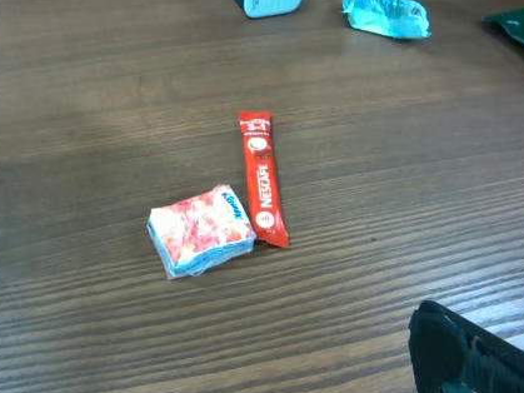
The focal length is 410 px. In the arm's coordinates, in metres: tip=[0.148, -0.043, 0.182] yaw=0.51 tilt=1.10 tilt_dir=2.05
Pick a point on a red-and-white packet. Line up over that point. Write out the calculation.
Red-and-white packet: pixel (255, 119)
Where the gripper would land: below the image
Offset right in the image ≈ 0.064 m
Offset up in the image ≈ 0.266 m
Image right, in the arm's axes = (cos(yaw), sin(yaw)) = (cos(0.51), sin(0.51)) = (0.873, 0.488)
Image up, in the arm's axes = (-sin(yaw), cos(yaw)) = (-0.488, 0.873)
Move = offset right × image right + offset up × image up = 0.064 × (0.873, 0.488) + 0.266 × (-0.488, 0.873) = (-0.074, 0.263) m
New position = tip + move = (0.148, -0.043) + (-0.074, 0.263) = (0.074, 0.220) m
Length of the move = √((-0.074)² + 0.263²) = 0.273 m
Lined up before moving (within 0.02 m)? 0.273 ≥ 0.02, so no
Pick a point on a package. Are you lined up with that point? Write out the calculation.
Package: pixel (199, 229)
Where the gripper would land: below the image
Offset right in the image ≈ 0.009 m
Offset up in the image ≈ 0.126 m
Image right, in the arm's axes = (cos(yaw), sin(yaw)) = (cos(0.51), sin(0.51)) = (0.873, 0.488)
Image up, in the arm's axes = (-sin(yaw), cos(yaw)) = (-0.488, 0.873)
Move = offset right × image right + offset up × image up = 0.009 × (0.873, 0.488) + 0.126 × (-0.488, 0.873) = (-0.054, 0.114) m
New position = tip + move = (0.148, -0.043) + (-0.054, 0.114) = (0.094, 0.071) m
Length of the move = √((-0.054)² + 0.114²) = 0.126 m
Lined up (within 0.02 m)? 0.126 ≥ 0.02, so no
